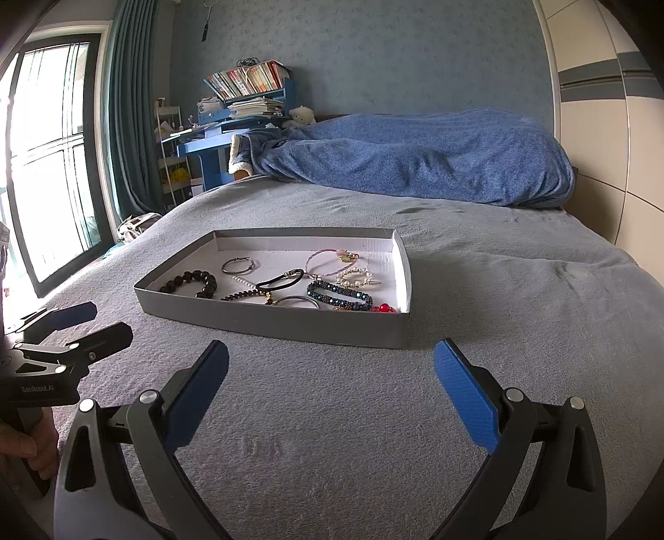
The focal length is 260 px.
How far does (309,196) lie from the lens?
0.737m

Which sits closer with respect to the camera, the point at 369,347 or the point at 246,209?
the point at 369,347

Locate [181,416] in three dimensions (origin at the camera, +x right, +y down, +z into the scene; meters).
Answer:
(-0.048, 0.047, 0.063)

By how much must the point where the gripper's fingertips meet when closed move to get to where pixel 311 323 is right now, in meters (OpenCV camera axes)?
(-0.015, 0.004, 0.068)

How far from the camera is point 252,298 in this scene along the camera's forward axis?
274 mm

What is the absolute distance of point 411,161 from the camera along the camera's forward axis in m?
0.808

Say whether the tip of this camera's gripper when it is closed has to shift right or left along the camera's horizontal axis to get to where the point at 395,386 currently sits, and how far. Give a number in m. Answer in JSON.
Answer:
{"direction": "right", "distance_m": 0.046}

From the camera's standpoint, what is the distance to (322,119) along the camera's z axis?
1.495 meters

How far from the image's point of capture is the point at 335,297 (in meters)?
0.267

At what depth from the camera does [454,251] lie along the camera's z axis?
14.34 inches

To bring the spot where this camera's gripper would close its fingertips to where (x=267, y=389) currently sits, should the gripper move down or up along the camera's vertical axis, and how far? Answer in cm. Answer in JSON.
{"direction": "down", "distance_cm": 4.8}

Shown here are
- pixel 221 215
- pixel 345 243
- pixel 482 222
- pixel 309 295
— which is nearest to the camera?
pixel 309 295

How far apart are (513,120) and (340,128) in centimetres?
80.1

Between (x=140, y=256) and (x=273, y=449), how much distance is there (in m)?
0.439

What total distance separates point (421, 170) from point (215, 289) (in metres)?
0.781

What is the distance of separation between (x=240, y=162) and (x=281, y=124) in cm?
72.7

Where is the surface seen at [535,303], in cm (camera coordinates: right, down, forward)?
(24.6, 3.7, 22.8)

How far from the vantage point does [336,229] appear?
0.357m

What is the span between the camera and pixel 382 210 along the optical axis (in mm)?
568

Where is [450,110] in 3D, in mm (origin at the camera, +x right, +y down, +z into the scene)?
(789, -1049, 1272)

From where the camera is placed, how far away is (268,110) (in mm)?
1104

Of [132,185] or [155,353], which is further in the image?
[132,185]

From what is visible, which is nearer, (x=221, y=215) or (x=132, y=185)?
(x=221, y=215)

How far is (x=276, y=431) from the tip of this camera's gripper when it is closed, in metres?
0.072

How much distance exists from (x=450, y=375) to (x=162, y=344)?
24.4 centimetres

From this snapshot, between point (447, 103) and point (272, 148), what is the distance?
3.905 feet

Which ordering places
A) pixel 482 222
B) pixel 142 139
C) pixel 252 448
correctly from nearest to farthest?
pixel 252 448, pixel 482 222, pixel 142 139
